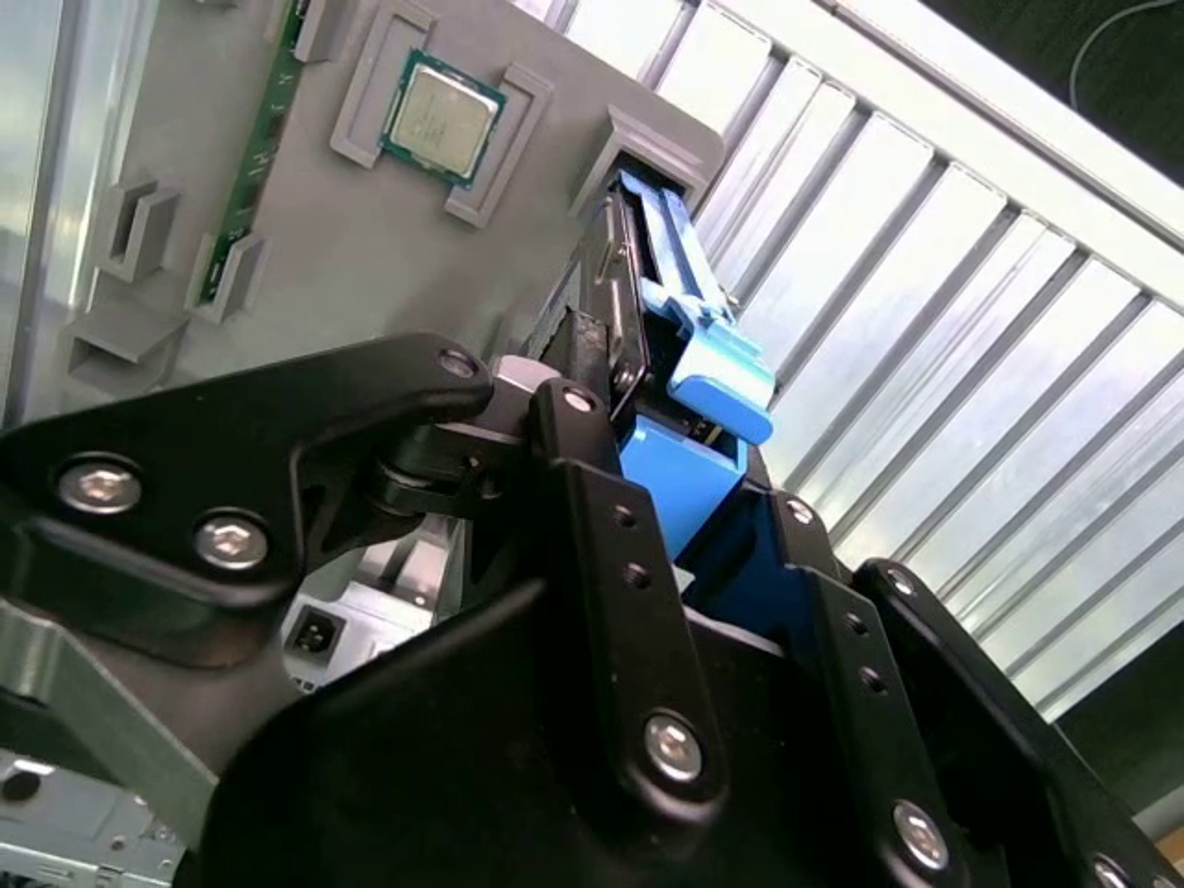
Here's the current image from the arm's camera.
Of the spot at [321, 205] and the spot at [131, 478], the spot at [131, 478] is higher.
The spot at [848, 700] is 25.4cm above the table.
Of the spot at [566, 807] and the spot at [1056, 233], the spot at [566, 807] is higher.
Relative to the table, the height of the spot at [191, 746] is 26.8cm.
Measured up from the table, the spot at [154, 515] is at 25.4cm.
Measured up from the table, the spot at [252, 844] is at 27.8cm.
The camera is 30.9cm above the table.
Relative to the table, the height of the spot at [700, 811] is 27.2cm.
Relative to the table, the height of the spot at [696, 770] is 26.8cm.
